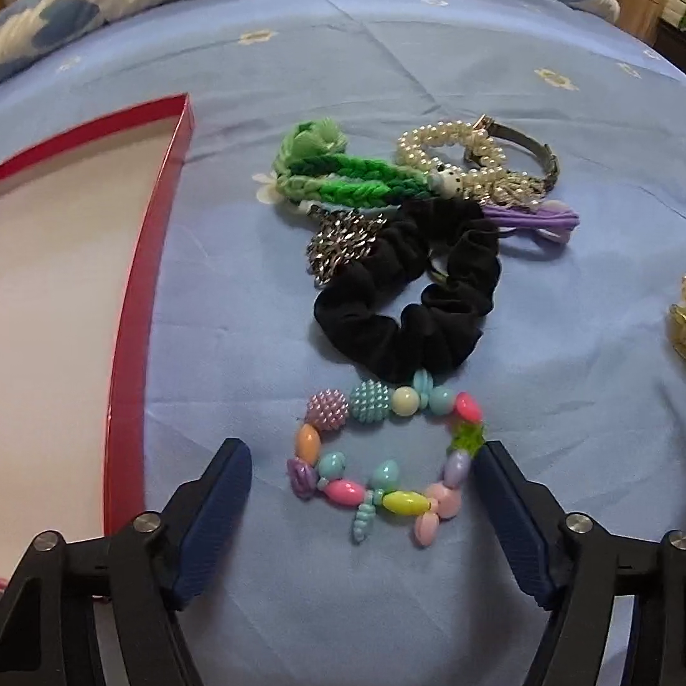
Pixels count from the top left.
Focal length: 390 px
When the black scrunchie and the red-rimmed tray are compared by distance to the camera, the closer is the black scrunchie.
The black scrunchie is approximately 5.2 centimetres in width.
